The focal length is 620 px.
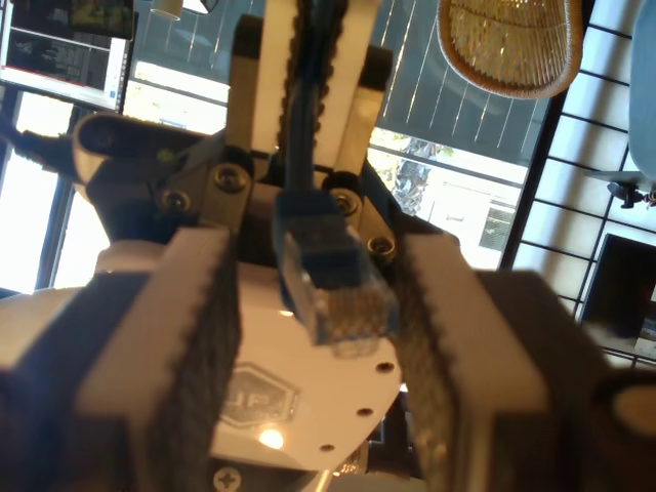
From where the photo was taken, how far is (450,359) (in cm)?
8.2

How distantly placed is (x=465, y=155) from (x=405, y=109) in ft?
1.19

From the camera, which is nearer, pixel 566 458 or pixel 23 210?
pixel 566 458

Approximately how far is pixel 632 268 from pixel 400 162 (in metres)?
1.14

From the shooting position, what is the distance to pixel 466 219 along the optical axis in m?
2.89

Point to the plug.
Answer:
[337,283]

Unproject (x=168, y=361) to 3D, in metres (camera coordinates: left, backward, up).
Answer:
(0.019, -0.078, -0.014)

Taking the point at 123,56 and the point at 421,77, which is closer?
the point at 123,56

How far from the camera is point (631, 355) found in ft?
7.54

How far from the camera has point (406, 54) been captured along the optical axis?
9.578 ft

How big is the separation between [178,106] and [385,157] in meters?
0.98

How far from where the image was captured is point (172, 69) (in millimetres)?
2705

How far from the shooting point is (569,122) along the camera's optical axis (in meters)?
2.38

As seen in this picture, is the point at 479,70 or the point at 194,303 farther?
the point at 479,70

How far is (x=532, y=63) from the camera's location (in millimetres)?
2217

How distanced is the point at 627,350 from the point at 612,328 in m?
0.10

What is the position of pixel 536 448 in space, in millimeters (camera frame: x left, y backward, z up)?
(-24, -72, -23)

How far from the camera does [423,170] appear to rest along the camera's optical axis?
2949 mm
